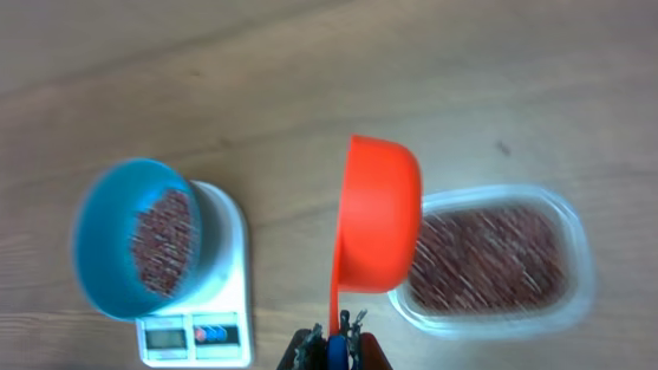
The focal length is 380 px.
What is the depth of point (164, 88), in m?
0.548
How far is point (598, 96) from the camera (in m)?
0.368
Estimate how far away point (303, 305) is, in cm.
43.4
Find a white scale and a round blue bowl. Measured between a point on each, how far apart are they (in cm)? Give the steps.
White scale: at (194, 335), depth ≈ 45.2 cm
Round blue bowl: at (136, 181), depth ≈ 43.8 cm
Gap in the image plane ≈ 19.1 cm
Depth gap = 45.2 − 43.8 = 1.4 cm
Straight-line distance = √(gap in the image plane² + depth gap²) = √(19.1² + 1.4²) = 19.2 cm
